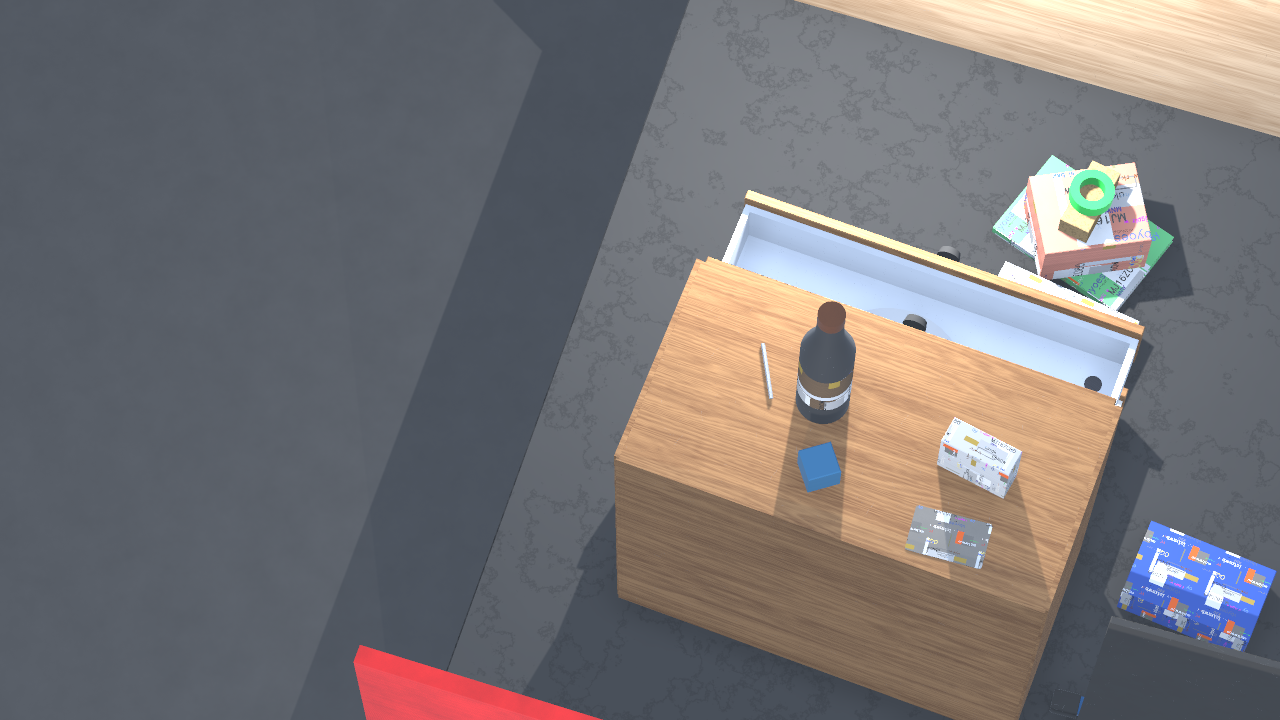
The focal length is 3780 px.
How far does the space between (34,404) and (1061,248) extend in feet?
5.221

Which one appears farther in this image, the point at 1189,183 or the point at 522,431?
the point at 522,431

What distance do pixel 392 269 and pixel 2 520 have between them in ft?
2.186

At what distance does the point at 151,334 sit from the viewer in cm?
544.8

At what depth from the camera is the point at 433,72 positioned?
5616 mm

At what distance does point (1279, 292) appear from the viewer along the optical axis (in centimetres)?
472.5

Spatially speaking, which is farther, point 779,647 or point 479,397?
point 479,397

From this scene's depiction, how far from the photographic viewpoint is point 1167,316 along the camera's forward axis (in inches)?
185.54

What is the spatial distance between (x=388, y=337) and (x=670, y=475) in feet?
4.482

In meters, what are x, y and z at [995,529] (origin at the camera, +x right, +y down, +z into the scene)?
(0.388, 0.185, 4.122)

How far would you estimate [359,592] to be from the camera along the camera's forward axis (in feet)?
17.360

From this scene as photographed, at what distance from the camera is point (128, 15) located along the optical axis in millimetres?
5655

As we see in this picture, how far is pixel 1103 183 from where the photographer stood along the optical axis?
4.626 metres

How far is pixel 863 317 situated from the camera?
13.853ft

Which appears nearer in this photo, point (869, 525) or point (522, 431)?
point (869, 525)

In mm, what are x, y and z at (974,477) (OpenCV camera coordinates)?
(365, 128, 4127)

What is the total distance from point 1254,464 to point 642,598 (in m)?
0.773
